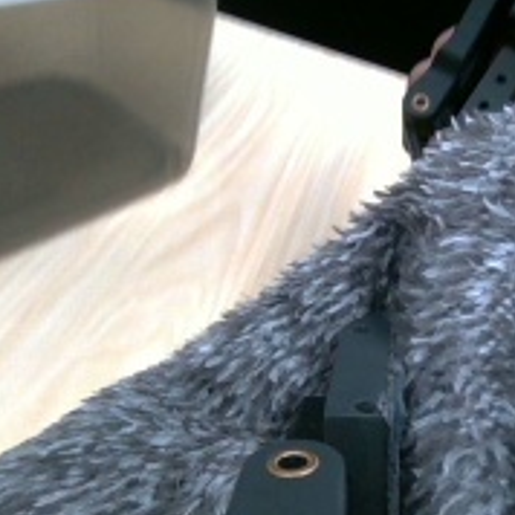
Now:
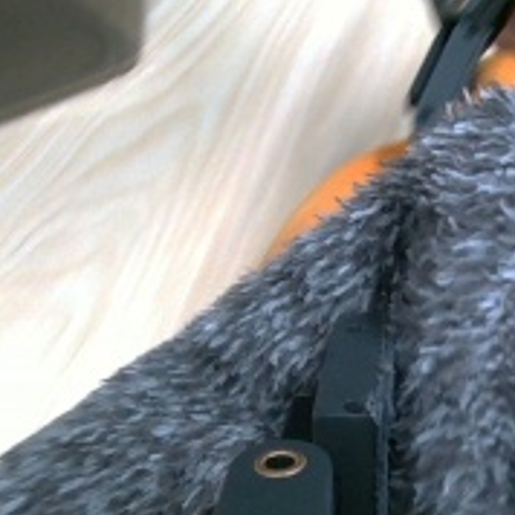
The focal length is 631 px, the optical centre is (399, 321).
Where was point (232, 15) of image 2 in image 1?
[268, 126]
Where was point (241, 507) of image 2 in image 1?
on the gripper
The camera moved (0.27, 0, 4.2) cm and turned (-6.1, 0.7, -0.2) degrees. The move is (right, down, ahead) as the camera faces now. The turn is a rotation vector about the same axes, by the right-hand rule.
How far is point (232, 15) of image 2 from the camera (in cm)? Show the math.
Match in image 1: (268, 126)
Lens distortion: small
Corrected for the turn = (268, 126) rotated by (6.1, -0.7, 0.2) degrees = (255, 48)
Shift in y = 48 − 15 = 33 px
Pixels from centre = 48 − 321 = -273 px
Depth = (focal length × move down − pixels from centre × move ahead) ÷ shift = (631 × 0 − (-273) × 4.2) ÷ 33 = (0 − (-1146.6)) ÷ 33 = 1146.6 ÷ 33 = 34.7 cm
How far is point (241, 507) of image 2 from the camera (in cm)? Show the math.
Match in image 1: it moves with the camera, so can't triangulate
Estimated depth ≈ 6.4 cm
